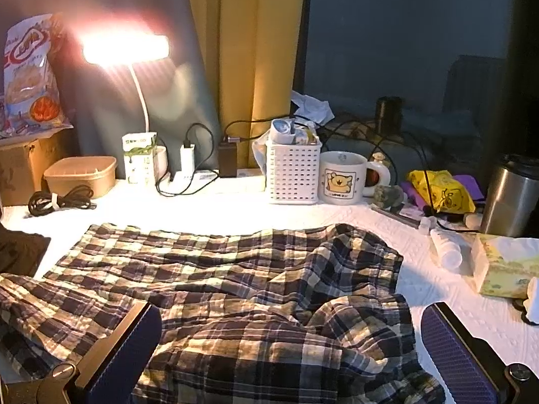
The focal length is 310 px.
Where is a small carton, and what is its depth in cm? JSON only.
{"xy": [142, 170], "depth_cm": 56.6}
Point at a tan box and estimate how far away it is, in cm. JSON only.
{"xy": [27, 168], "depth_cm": 44.7}
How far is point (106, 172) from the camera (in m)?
0.542
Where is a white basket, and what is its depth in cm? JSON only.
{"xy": [293, 165], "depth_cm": 54.4}
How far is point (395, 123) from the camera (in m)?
0.709
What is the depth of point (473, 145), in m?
0.723
